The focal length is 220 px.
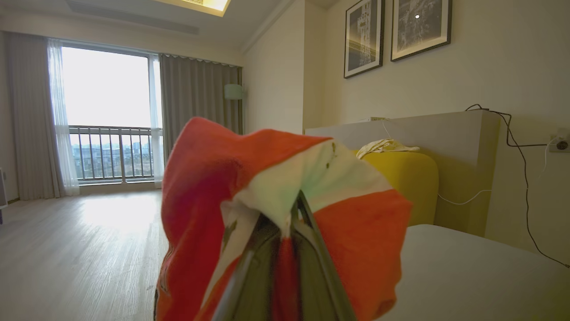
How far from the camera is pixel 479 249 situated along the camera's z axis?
0.721m

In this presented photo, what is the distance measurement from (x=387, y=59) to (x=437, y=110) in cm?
57.3

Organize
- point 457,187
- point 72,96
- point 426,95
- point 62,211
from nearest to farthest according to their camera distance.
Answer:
point 457,187 → point 426,95 → point 62,211 → point 72,96

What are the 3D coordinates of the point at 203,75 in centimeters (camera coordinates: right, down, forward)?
(-125.5, -132.1, 339.8)

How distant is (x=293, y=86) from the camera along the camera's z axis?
239.2 centimetres

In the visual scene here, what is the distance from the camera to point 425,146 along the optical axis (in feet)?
3.826

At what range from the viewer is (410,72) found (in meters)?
1.529

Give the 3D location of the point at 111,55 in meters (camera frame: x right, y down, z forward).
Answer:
(-2.320, -1.410, 2.889)

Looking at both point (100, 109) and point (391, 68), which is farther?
point (100, 109)

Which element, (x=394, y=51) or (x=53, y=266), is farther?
(x=394, y=51)

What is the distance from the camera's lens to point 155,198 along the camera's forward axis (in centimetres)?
267.5

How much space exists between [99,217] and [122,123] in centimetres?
156.6

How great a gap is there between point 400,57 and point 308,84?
903mm

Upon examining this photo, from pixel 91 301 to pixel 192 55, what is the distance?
3175 mm

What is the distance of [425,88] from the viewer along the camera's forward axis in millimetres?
1450

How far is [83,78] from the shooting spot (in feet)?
9.066

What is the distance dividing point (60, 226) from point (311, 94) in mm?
2519

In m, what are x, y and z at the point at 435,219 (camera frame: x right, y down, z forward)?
(0.768, 0.299, 1.112)

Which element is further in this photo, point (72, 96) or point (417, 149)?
point (72, 96)

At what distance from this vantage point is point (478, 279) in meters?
0.550

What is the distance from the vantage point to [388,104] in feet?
5.564

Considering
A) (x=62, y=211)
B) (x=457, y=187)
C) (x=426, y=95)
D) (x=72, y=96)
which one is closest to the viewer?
(x=457, y=187)

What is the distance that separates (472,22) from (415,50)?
1.099 ft
